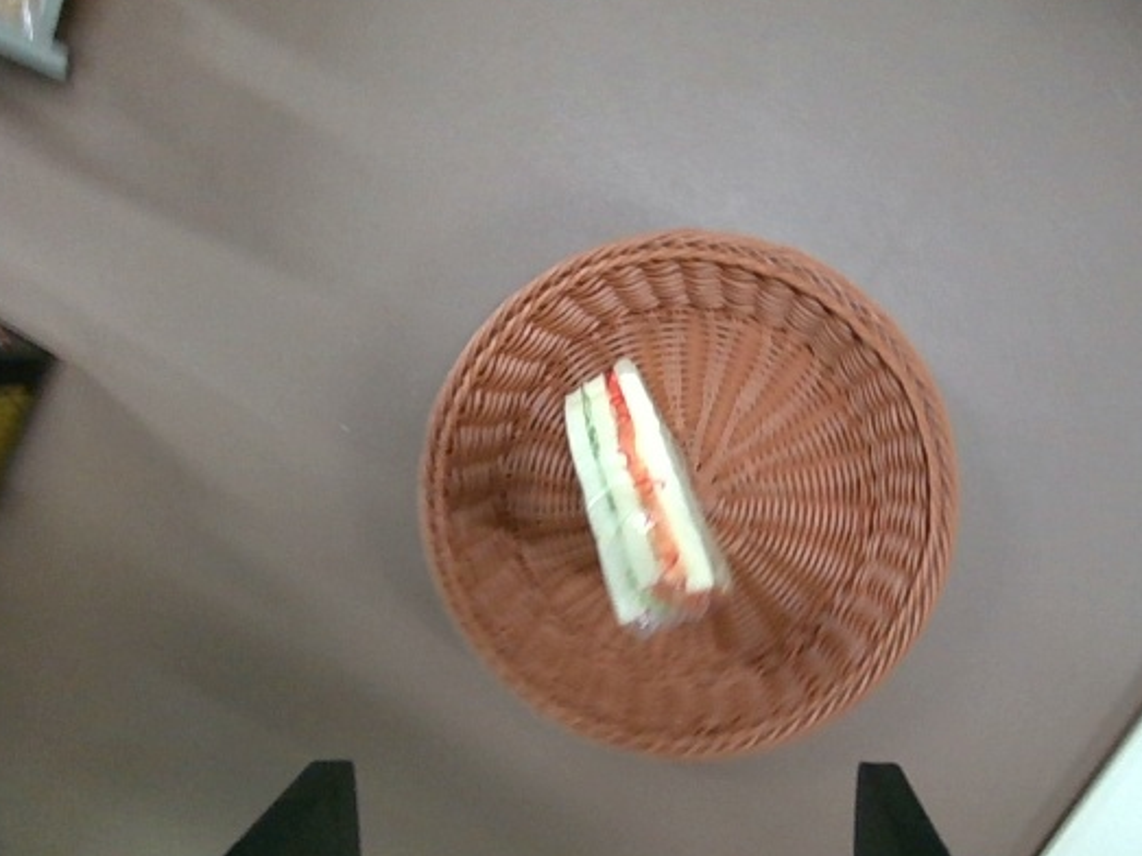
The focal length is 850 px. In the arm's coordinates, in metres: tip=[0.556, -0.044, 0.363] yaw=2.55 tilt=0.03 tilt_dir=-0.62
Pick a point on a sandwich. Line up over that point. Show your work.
Sandwich: pixel (643, 494)
Where the gripper would land: (662, 526)
Offset right in the picture: about -0.010 m
Offset up in the picture: about 0.014 m
Picture right, in the arm's axes = (cos(yaw), sin(yaw)) = (cos(2.55), sin(2.55)) = (-0.830, 0.558)
Picture up, in the arm's axes = (-sin(yaw), cos(yaw)) = (-0.558, -0.830)
Move = offset right * picture right + offset up * picture up = -0.010 * (-0.830, 0.558) + 0.014 * (-0.558, -0.830) = (0.000, -0.017) m
Goal = tip + move = (0.556, -0.044) + (0.000, -0.017) = (0.556, -0.061) m
Length of the move = sqrt(0.000^2 + (-0.017)^2) = 0.017 m
Lined up before moving (within 0.02 m)? 0.017 < 0.02, so yes
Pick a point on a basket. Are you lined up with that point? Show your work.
Basket: pixel (846, 621)
Where the gripper would land: (662, 526)
Offset right in the picture: about 0.104 m
Offset up in the picture: about -0.075 m
Picture right, in the arm's axes = (cos(yaw), sin(yaw)) = (cos(2.55), sin(2.55)) = (-0.830, 0.558)
Picture up, in the arm's axes = (-sin(yaw), cos(yaw)) = (-0.558, -0.830)
Move = offset right * picture right + offset up * picture up = 0.104 * (-0.830, 0.558) + (-0.075) * (-0.558, -0.830) = (-0.044, 0.120) m
Goal = tip + move = (0.556, -0.044) + (-0.044, 0.120) = (0.512, 0.076) m
Length of the move = sqrt((-0.044)^2 + 0.120^2) = 0.128 m
Lined up (within 0.02 m)? 0.128 >= 0.02, so no
